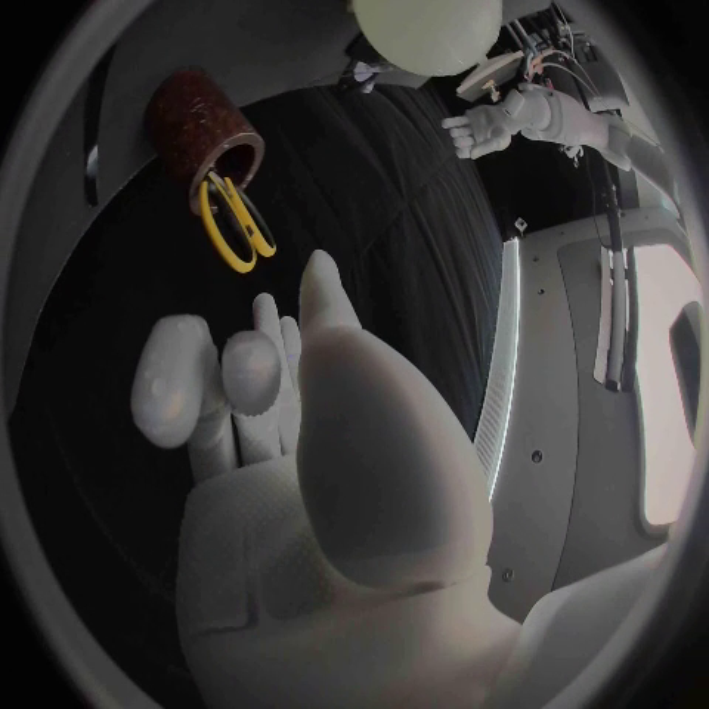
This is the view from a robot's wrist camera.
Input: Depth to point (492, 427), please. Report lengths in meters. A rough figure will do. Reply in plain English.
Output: Judging by eye, point (492, 427) is 1.20 m from the camera.
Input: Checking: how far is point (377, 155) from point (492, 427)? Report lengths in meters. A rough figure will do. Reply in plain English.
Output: Point (492, 427) lies at a distance from point (377, 155) of about 1.55 m.
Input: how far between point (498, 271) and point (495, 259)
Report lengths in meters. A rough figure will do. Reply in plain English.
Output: distance from point (498, 271) to point (495, 259) is roughly 0.13 m
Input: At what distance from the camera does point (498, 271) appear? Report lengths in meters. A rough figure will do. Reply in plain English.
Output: From the viewpoint of this photo, point (498, 271) is 1.90 m away.
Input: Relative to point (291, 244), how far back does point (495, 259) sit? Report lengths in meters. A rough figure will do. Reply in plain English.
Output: The range offset of point (495, 259) beyond point (291, 244) is 1.33 m.
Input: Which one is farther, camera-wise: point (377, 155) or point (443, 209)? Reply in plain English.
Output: Of the pair point (377, 155) and point (443, 209), the one farther out is point (443, 209).
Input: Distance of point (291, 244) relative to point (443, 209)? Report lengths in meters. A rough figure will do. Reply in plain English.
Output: Point (443, 209) and point (291, 244) sit about 1.12 m from each other.
